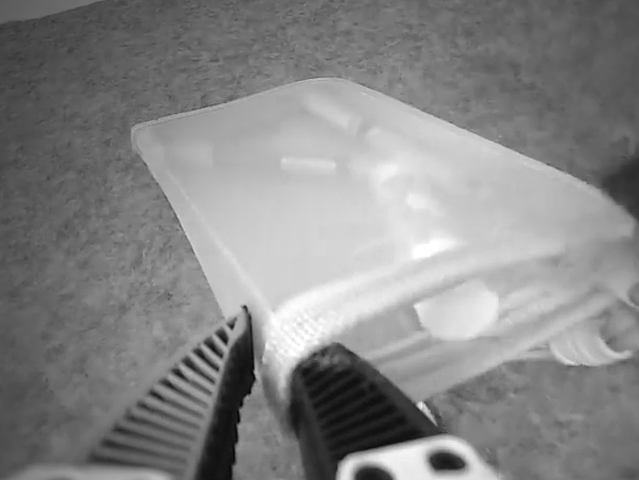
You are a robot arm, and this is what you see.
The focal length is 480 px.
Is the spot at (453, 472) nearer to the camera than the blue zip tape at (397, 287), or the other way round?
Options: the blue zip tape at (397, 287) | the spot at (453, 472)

the spot at (453, 472)

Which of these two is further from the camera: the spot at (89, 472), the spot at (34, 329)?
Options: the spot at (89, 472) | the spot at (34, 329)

the spot at (34, 329)

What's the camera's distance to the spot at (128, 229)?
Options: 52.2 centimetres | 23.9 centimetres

23.9 centimetres

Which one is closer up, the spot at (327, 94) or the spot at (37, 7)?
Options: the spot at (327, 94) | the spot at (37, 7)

the spot at (327, 94)

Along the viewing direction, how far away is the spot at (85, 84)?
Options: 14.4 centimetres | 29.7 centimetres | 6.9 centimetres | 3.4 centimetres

29.7 centimetres

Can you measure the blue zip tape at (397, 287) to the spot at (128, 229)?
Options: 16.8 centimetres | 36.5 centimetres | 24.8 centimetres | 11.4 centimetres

16.8 centimetres

